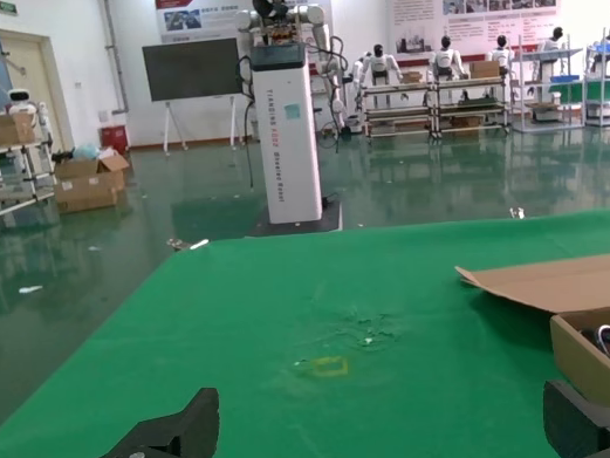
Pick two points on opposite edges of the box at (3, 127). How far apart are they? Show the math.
Physical size ≈ 28.5 cm
Edges: (3, 114), (5, 145)
Size in the image = √((5 − 3)² + (145 − 114)²) = 31 px
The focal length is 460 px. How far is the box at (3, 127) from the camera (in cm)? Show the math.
Depth = focal length × physical size / size in the image = 460 × 28.5 / 31 = 422.9 cm
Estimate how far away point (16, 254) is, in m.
3.265
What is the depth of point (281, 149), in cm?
283.9
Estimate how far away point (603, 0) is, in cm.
624.0
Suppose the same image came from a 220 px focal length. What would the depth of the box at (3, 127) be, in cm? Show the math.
Depth = focal length × physical size / size in the image = 220 × 28.5 / 31 = 202.3 cm
